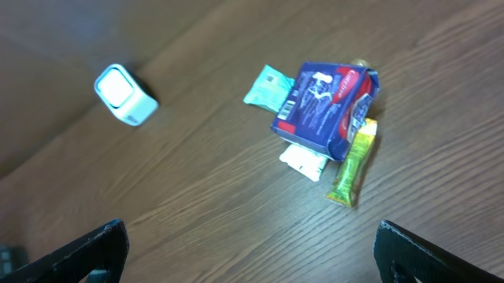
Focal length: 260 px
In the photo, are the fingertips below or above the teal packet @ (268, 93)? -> below
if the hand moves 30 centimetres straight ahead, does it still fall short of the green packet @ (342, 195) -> no
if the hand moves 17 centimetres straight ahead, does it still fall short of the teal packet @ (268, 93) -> yes
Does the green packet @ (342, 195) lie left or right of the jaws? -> right
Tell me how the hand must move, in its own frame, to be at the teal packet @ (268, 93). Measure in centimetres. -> right by 3.4 centimetres, down by 5.2 centimetres and forward by 41.8 centimetres
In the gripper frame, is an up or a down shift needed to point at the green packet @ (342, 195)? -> down
